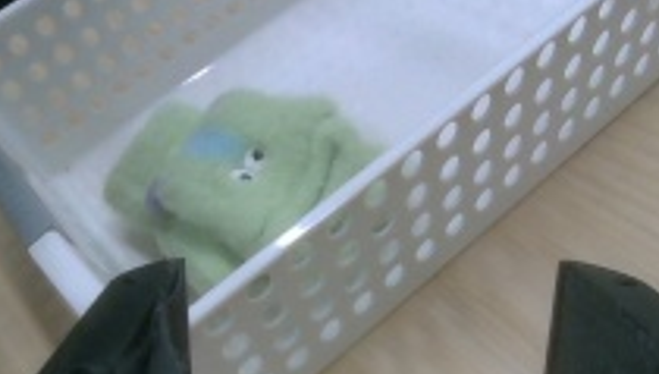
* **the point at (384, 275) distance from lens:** 233 millimetres
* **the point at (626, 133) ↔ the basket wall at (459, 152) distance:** 102 millimetres
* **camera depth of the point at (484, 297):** 250 millimetres
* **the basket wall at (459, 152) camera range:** 219 millimetres
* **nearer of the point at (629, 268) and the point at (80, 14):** The point at (629, 268)
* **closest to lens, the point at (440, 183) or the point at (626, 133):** The point at (440, 183)
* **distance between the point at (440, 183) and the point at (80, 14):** 205 millimetres
